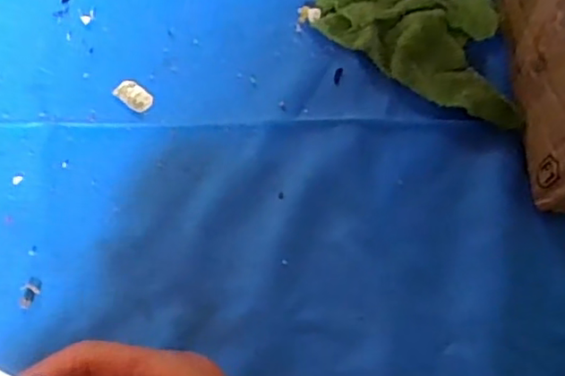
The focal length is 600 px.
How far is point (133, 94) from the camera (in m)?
0.382
